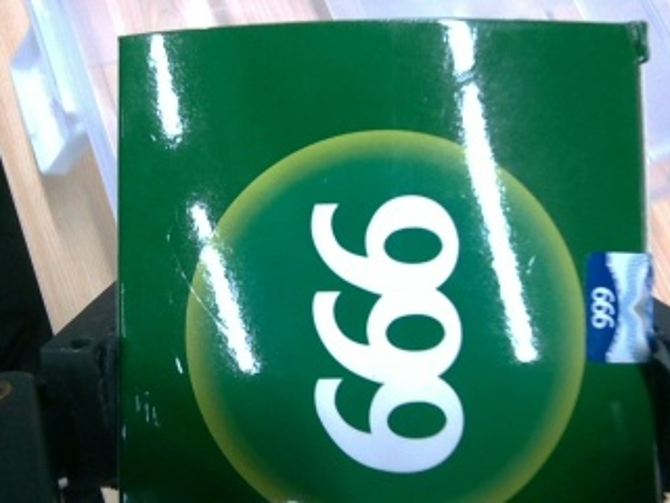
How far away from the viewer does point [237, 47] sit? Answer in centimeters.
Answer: 6.5 cm
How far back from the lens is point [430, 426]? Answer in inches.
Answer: 2.5 in
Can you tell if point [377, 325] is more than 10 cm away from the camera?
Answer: no
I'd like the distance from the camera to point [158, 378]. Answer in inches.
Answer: 2.6 in
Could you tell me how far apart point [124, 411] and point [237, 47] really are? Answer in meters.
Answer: 0.056 m
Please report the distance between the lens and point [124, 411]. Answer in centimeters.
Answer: 6.5 cm
